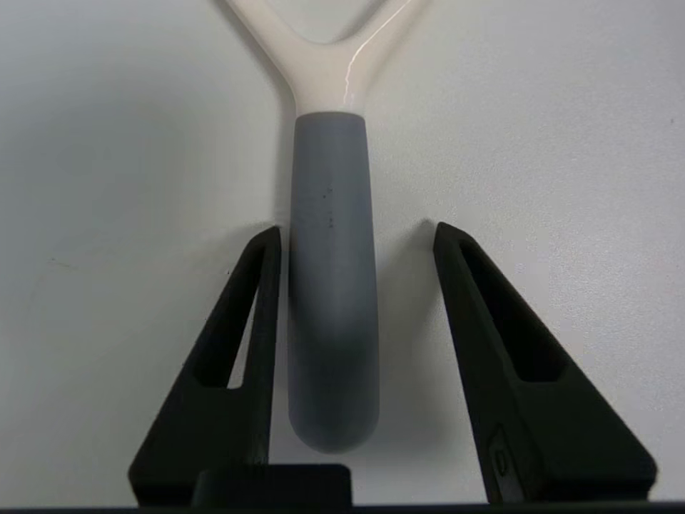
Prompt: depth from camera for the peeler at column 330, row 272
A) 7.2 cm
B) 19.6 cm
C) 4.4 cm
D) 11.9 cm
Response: D

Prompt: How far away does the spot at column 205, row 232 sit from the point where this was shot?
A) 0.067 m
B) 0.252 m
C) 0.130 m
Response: C

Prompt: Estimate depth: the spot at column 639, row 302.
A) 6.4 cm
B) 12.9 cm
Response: B

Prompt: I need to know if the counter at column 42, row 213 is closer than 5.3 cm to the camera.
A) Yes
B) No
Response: B

